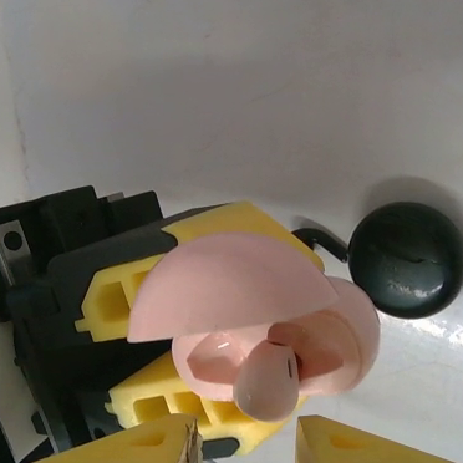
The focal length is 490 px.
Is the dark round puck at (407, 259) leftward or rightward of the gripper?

right

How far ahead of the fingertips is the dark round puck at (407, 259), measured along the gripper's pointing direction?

107 mm

